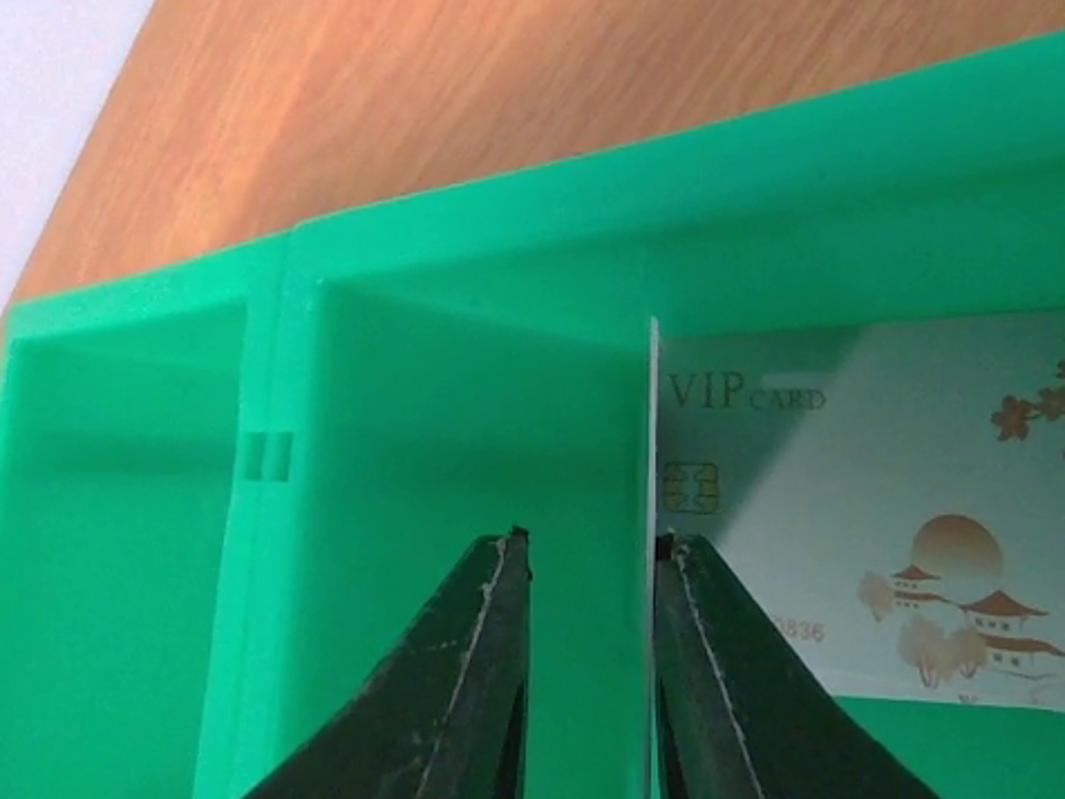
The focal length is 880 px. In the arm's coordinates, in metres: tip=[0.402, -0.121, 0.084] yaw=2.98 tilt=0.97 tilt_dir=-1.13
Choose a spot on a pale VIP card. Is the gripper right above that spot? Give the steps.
Pale VIP card: pixel (945, 500)
Where the gripper would land: (829, 570)
Gap right in the picture ≈ 0.019 m
Gap up in the picture ≈ 0.010 m
Picture right, in the arm's axes = (cos(yaw), sin(yaw)) = (cos(2.98), sin(2.98)) = (-0.987, 0.161)
Picture up, in the arm's axes = (-sin(yaw), cos(yaw)) = (-0.161, -0.987)
Move = gap right · picture right + gap up · picture up = 0.019 · (-0.987, 0.161) + 0.010 · (-0.161, -0.987) = (-0.020, -0.007) m
New position = tip + move = (0.402, -0.121) + (-0.020, -0.007) = (0.382, -0.128) m
Length of the move = √((-0.020)² + (-0.007)²) = 0.021 m
Lined up (within 0.02 m)? 0.021 ≥ 0.02, so no
